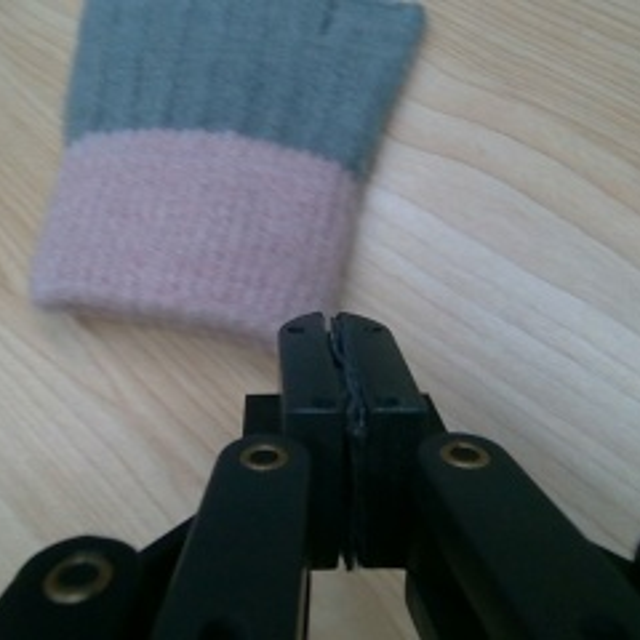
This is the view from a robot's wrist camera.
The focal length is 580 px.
To centre the pink cuff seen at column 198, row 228 by trimming the frame, which side should I trim, right or left? Format: JSON
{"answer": "right"}
Would tapping the pink cuff from the left move it closer to the middle of the image? Format: JSON
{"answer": "yes"}
Sweeping upward from the bottom border of the picture, would the pink cuff be reached before the knit sock seen at column 233, row 94? Format: JSON
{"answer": "yes"}
In standard image coordinates, where y grows downward, which of the pink cuff or the knit sock seen at column 233, row 94 has the smaller y value? Format: JSON
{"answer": "the knit sock"}
